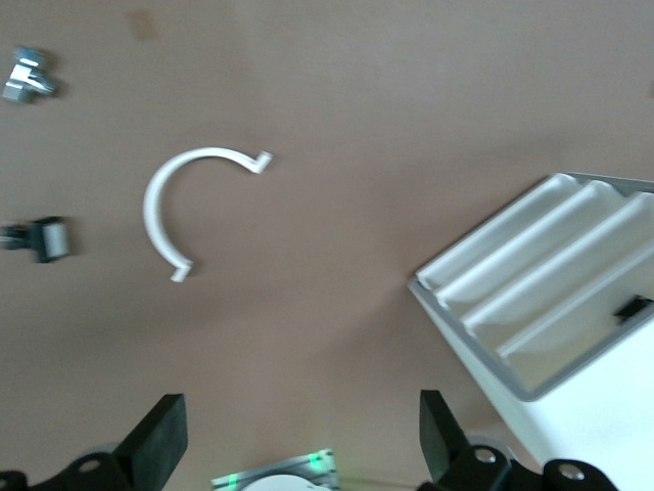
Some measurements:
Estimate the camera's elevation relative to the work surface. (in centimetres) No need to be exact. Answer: 52 centimeters
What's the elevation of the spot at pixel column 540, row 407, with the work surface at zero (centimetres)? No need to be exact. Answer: 29 centimeters
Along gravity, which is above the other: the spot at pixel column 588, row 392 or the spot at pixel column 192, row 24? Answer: the spot at pixel column 588, row 392
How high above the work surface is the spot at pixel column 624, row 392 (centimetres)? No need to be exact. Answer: 29 centimeters
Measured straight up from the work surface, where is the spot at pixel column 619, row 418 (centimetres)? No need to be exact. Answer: 29 centimeters
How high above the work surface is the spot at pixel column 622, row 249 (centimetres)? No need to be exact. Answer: 16 centimeters
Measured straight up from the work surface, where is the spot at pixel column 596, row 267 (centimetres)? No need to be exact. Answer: 15 centimeters
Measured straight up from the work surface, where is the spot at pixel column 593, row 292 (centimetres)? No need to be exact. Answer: 22 centimeters
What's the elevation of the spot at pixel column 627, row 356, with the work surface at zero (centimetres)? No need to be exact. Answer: 29 centimeters
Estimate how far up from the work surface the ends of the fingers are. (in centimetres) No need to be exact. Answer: 38 centimeters
